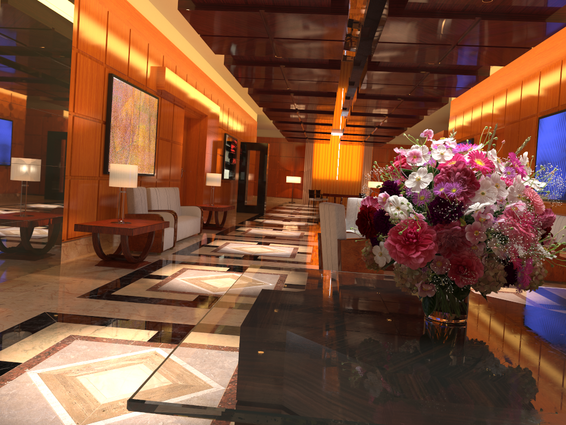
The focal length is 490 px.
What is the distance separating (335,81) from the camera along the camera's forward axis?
32.6 ft

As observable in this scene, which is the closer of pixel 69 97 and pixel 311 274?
pixel 311 274

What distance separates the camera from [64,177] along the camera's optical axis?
595 cm

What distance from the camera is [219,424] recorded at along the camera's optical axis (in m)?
2.35

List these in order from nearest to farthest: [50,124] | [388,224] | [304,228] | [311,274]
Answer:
[388,224]
[311,274]
[50,124]
[304,228]

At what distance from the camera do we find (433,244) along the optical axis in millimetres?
1421

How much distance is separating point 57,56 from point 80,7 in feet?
3.09

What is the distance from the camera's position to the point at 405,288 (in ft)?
5.07

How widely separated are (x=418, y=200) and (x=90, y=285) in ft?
14.4

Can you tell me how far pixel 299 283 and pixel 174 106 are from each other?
28.5 feet

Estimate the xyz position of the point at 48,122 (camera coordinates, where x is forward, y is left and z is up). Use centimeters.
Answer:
(552, 264, 79)

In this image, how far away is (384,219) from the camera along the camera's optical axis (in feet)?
5.18

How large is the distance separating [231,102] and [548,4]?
38.3 feet

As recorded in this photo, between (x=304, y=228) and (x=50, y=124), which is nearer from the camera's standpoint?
(x=50, y=124)

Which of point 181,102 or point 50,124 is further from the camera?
point 181,102

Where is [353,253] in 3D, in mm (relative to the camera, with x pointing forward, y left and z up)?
(5527, -795, -680)

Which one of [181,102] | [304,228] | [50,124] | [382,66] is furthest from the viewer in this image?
[304,228]

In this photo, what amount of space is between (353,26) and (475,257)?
8.46m

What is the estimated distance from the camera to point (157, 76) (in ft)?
29.7

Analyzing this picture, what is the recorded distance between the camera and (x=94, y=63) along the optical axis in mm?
6627

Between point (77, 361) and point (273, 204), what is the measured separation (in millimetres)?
21977

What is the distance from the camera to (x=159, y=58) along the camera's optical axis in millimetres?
9100

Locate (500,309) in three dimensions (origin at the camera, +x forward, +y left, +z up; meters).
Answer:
(1.87, -0.83, -0.44)
